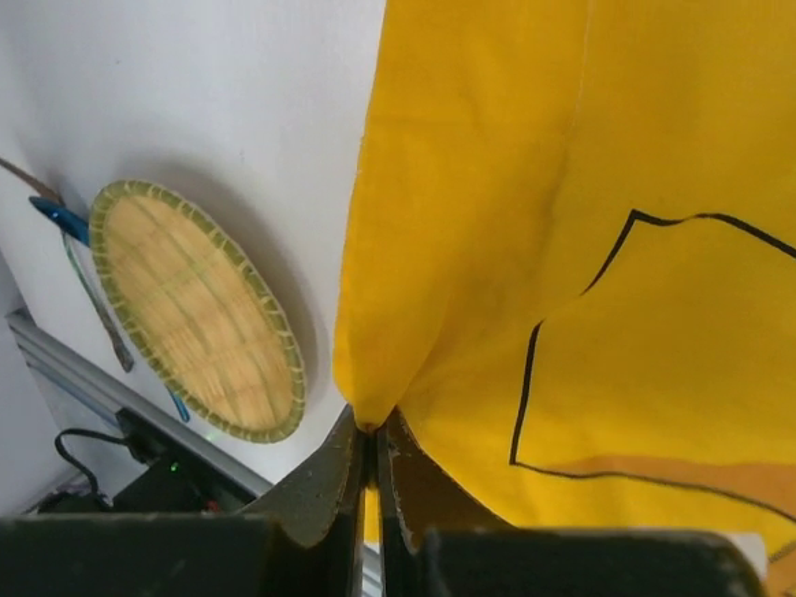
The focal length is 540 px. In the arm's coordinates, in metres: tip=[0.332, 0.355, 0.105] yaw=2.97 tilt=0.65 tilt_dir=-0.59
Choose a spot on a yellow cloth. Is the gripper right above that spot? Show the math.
Yellow cloth: at (588, 204)
Going straight down, the gripper lands at: (489, 293)
Error right in the image ≈ 0.027 m
Error up in the image ≈ 0.041 m
Image right, in the arm's axes = (cos(yaw), sin(yaw)) = (cos(2.97), sin(2.97)) = (-0.985, 0.171)
Image up, in the arm's axes = (-sin(yaw), cos(yaw)) = (-0.171, -0.985)
Move = error right * image right + error up * image up = 0.027 * (-0.985, 0.171) + 0.041 * (-0.171, -0.985) = (-0.034, -0.036) m
Goal = tip + move = (0.332, 0.355) + (-0.034, -0.036) = (0.298, 0.319) m
Length of the move = sqrt((-0.034)^2 + (-0.036)^2) = 0.050 m
Lined up (within 0.02 m)? 0.050 >= 0.02, so no
